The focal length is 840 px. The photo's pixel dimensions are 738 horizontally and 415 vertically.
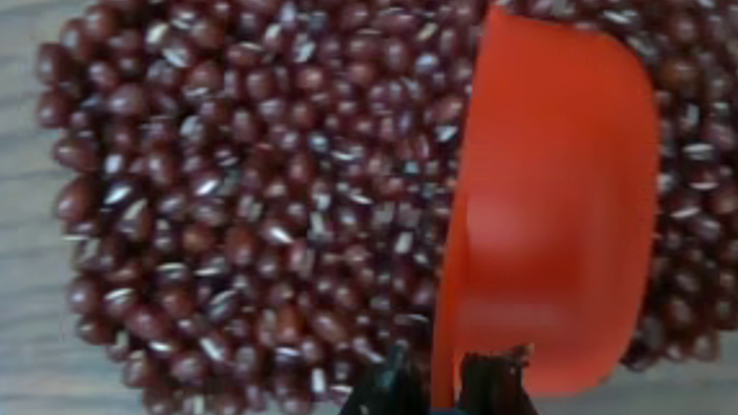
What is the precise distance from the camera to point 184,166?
16.7 centimetres

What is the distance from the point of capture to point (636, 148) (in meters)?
0.117

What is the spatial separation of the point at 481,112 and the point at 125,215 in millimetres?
84

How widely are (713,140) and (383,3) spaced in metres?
0.068

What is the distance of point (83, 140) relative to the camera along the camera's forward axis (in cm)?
16.8

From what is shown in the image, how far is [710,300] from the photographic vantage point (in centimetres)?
15.3

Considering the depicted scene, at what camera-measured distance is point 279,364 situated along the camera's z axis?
0.170 metres

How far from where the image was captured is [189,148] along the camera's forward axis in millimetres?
167

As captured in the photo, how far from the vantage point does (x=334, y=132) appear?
0.163 meters

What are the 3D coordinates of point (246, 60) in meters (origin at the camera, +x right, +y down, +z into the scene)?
(-0.023, -0.029, 0.163)

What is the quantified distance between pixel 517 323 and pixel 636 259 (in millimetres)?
20

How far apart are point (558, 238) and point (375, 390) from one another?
39 mm

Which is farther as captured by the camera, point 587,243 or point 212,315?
point 212,315

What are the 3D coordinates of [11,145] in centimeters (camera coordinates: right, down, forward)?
(-8.4, -1.5, 20.8)

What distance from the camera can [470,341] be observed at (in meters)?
0.118

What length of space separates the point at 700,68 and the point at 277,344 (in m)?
0.096

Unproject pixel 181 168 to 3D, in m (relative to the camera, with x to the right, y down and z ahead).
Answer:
(-0.036, -0.008, 0.167)

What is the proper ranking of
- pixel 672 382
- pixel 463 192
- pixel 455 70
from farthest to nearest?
pixel 672 382, pixel 455 70, pixel 463 192

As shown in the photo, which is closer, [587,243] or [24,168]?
[587,243]

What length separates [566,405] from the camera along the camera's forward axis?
196 millimetres

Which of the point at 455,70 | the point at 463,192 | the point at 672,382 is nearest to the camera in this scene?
the point at 463,192

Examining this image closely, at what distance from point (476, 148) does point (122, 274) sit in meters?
0.086

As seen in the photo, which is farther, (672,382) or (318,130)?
(672,382)
